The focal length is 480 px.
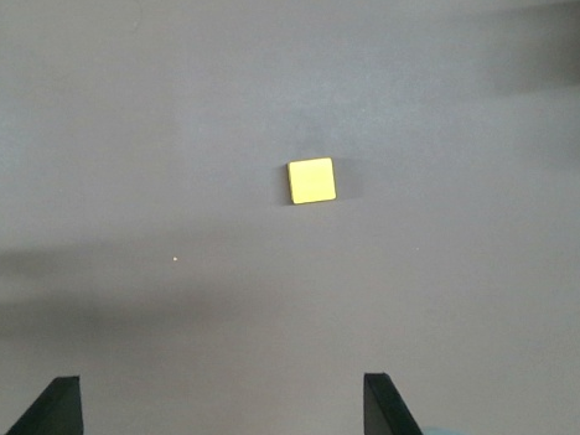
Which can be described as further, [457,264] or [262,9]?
[457,264]

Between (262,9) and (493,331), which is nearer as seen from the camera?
(262,9)

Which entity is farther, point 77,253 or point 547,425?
point 547,425

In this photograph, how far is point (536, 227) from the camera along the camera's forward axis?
0.631 m

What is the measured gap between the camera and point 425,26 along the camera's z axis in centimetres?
59.6

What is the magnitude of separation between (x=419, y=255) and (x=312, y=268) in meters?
0.137

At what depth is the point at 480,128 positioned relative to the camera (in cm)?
61.3

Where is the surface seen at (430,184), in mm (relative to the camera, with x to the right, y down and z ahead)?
(177, -42, 619)

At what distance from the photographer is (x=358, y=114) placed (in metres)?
0.605

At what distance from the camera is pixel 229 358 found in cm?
63.2

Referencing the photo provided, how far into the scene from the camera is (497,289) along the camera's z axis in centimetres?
63.8

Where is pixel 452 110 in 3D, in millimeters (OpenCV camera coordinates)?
(202, -133, 609)

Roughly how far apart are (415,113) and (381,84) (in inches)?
2.21

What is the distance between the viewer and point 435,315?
2.093 feet

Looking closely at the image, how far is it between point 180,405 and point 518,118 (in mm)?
573

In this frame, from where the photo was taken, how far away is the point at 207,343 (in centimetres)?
62.9

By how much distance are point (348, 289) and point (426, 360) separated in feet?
0.461

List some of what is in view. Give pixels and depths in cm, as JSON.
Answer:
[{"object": "block", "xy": [311, 180], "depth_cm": 57.6}]
